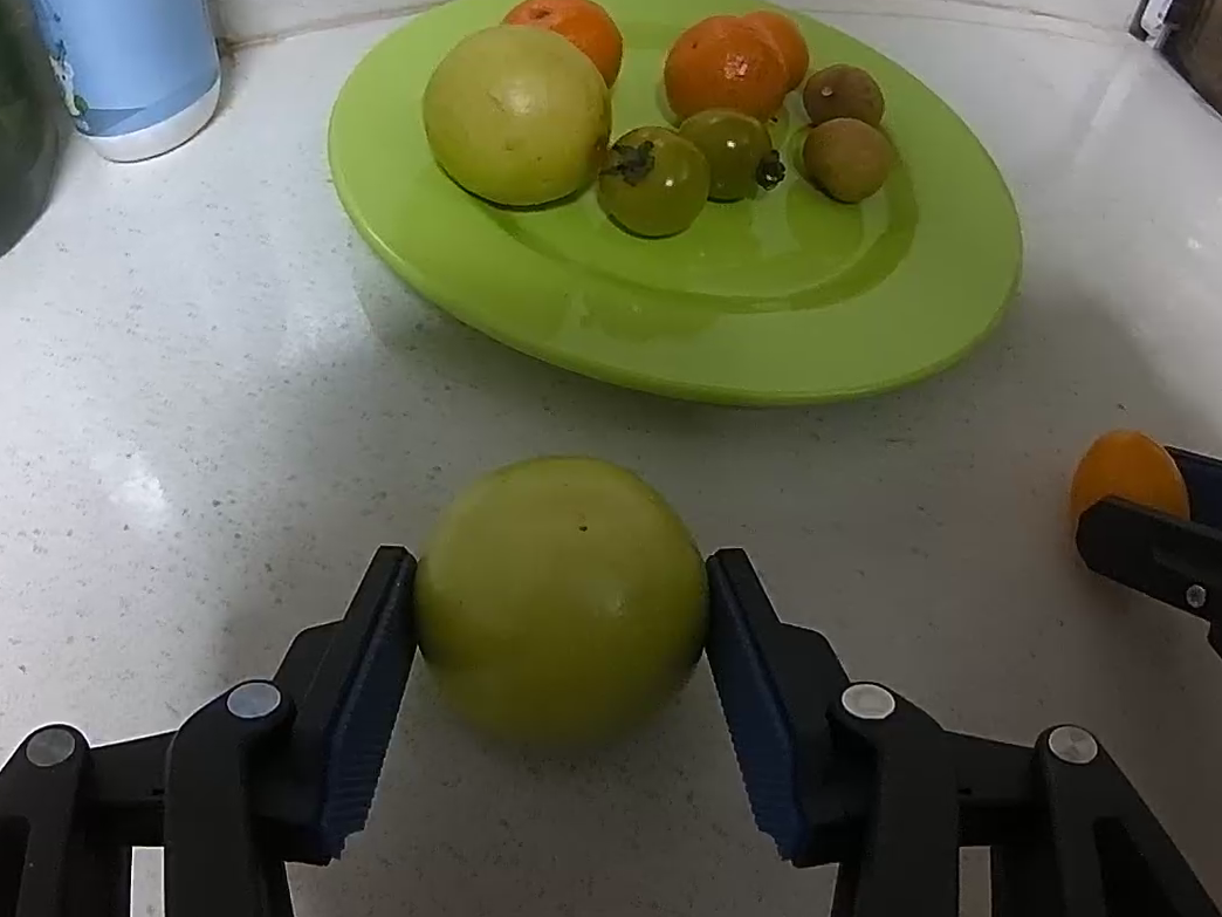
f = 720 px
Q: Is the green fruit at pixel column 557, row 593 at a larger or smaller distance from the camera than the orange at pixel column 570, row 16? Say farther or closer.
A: closer
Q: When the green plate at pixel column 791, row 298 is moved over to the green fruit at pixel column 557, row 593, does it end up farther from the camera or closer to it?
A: closer
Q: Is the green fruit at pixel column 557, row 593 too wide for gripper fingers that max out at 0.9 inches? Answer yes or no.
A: yes
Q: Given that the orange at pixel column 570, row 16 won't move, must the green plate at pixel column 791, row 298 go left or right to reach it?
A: left
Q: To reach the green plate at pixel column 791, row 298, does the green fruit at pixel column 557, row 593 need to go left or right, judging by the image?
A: right
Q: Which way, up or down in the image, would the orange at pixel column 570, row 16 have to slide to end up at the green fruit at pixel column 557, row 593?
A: down
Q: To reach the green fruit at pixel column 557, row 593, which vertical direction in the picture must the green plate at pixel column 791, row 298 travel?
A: down
